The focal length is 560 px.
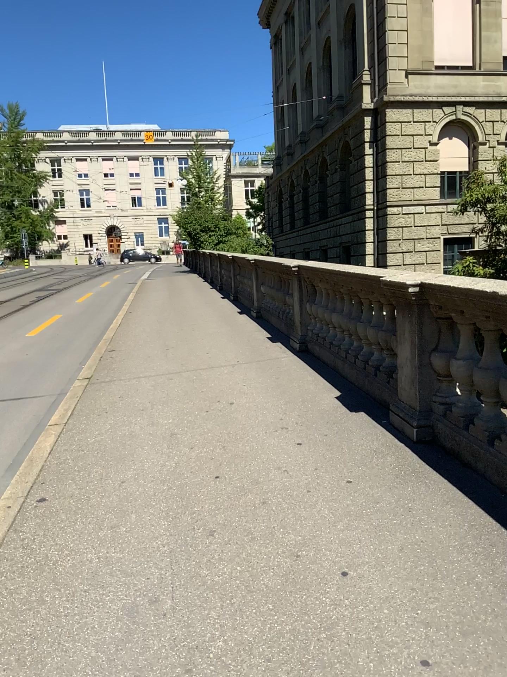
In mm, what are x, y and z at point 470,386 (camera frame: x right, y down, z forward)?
(1269, 292, 3318)

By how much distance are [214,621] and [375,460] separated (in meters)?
1.61

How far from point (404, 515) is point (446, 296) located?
49.7 inches

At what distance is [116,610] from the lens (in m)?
2.19

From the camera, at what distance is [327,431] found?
12.9 ft

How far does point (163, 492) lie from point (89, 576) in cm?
81

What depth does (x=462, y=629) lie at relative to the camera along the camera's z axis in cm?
197

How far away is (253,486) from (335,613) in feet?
3.76

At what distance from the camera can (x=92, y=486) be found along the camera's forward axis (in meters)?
3.34

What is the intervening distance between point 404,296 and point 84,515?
2.37 meters

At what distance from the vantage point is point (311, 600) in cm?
218

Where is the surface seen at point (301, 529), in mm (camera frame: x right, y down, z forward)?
(223, 921, 2701)

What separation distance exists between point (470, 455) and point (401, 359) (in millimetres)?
866

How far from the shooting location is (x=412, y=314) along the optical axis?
3713mm

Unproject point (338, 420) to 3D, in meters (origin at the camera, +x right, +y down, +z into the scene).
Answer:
(0.62, 0.62, 4.16)

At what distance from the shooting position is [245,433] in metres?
3.95

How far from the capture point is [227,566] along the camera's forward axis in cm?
244

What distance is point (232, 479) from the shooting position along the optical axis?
10.8ft
